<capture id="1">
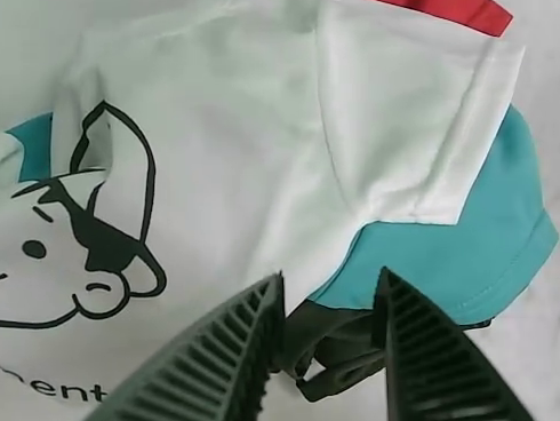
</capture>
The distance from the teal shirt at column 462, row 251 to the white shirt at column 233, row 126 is 10.7 cm.
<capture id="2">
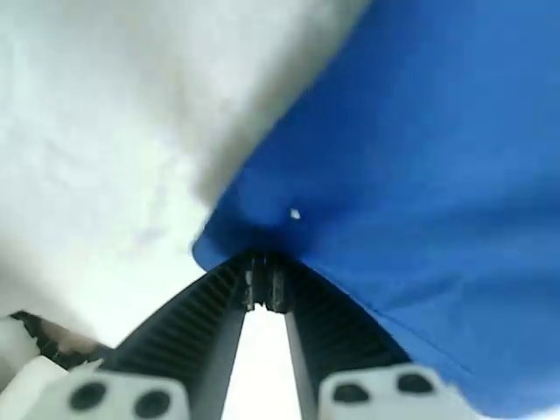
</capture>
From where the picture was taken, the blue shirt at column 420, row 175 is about 11.0 cm away.
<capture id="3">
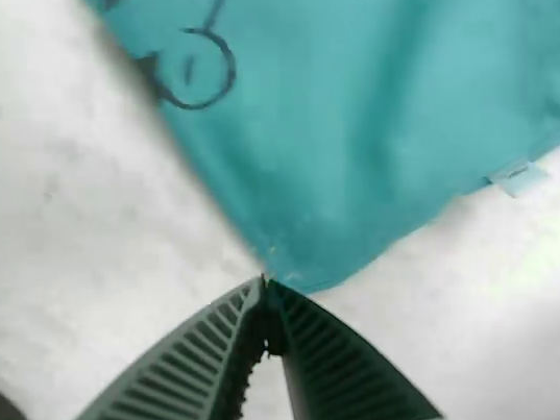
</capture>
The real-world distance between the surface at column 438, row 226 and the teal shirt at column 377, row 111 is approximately 5.9 cm.
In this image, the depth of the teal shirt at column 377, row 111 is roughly 19.0 cm.
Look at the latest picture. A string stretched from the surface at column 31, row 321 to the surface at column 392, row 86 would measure 20.2 cm.
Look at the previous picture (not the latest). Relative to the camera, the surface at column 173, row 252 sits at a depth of 16.0 cm.
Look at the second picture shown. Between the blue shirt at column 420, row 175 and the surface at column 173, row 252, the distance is 10.1 cm.
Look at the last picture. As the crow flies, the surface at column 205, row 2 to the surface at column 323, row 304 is 13.9 cm.
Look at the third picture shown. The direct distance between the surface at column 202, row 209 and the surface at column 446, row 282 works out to 11.6 cm.
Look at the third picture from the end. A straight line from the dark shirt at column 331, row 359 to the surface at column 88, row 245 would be 12.9 cm long.
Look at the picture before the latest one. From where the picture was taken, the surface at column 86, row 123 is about 13.2 cm away.
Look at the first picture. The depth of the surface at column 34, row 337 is 23.1 cm.
